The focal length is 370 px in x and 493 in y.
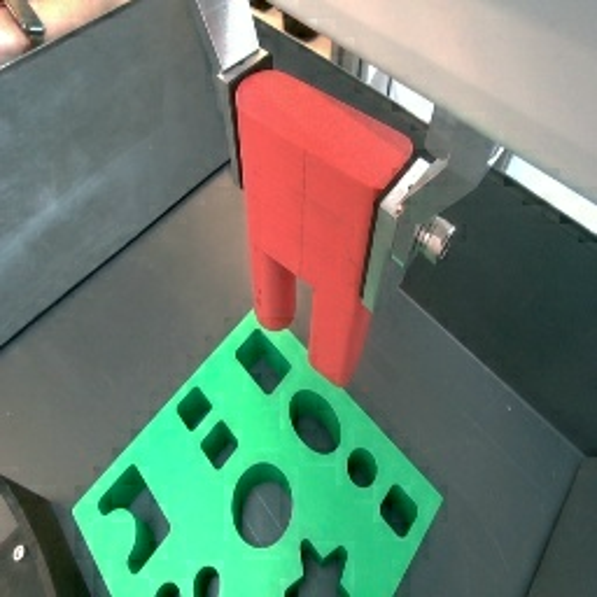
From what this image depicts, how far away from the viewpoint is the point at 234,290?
1.539 feet

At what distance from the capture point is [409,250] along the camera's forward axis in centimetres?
11.1

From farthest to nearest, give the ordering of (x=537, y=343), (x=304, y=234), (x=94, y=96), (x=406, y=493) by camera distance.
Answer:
(x=94, y=96), (x=537, y=343), (x=406, y=493), (x=304, y=234)

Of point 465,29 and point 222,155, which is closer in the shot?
point 465,29

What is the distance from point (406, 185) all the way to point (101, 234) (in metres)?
0.481

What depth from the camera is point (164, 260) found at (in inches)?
19.41

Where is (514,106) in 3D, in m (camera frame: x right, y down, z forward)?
(0.040, -0.026, 0.066)

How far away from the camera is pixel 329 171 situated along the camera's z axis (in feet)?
0.366

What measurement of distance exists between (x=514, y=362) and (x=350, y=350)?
31.1 centimetres

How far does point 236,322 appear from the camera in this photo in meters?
0.448

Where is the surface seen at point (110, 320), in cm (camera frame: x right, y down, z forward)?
(-22.6, 2.1, 45.2)

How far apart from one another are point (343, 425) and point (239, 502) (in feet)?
0.365

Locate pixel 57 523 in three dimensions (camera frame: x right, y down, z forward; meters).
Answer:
(-0.226, 0.163, 0.347)

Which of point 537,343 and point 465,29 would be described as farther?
point 537,343

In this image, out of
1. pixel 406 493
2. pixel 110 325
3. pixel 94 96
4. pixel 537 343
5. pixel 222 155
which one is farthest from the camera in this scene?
pixel 222 155

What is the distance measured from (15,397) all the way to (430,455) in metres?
0.461

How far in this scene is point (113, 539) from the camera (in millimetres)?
300

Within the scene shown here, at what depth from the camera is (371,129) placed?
0.115 meters

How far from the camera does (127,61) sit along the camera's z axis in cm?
50.1

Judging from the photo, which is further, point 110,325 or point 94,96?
point 94,96

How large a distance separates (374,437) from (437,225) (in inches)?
9.99

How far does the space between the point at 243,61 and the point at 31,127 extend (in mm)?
443

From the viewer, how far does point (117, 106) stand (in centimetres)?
49.5
